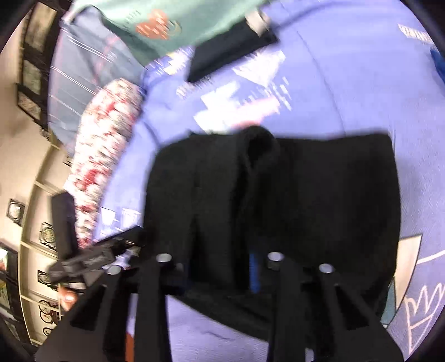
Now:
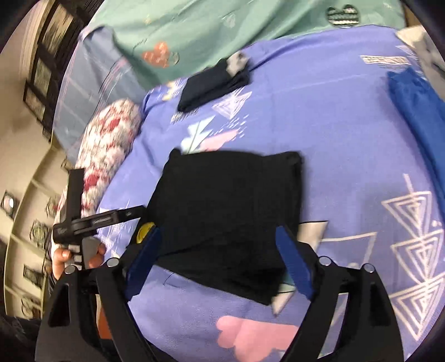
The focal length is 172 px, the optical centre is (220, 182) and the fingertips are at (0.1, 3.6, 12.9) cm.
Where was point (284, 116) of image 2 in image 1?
[341, 83]
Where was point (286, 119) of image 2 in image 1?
[344, 87]
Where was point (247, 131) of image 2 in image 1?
[294, 102]
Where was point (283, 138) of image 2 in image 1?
[350, 111]
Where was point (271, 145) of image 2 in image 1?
[338, 120]
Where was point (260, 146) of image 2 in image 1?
[324, 124]
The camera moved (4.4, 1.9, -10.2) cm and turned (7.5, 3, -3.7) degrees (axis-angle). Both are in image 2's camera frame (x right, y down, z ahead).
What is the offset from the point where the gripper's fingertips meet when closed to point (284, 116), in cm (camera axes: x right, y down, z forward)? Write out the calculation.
Match in image 1: (341, 83)
Lens distortion: too large to triangulate
Estimated depth ≈ 28.8 cm
Right of the camera ≈ 12.0 cm
Down from the camera ≈ -12.3 cm
Offset = (right, down, depth) − fingertips = (12.0, -12.3, 28.8) − (0.1, 3.6, 12.9) = (11.9, -15.9, 15.9) cm
Between the fingers? no
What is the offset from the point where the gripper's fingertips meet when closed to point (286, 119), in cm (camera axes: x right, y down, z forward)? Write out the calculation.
Match in image 1: (344, 87)
Lens distortion: too large to triangulate
Estimated depth ≈ 28.3 cm
Right of the camera ≈ 12.0 cm
Down from the camera ≈ -11.5 cm
Offset = (right, down, depth) − fingertips = (12.0, -11.5, 28.3) − (0.1, 3.6, 12.9) = (11.9, -15.1, 15.4) cm
Between the fingers? no
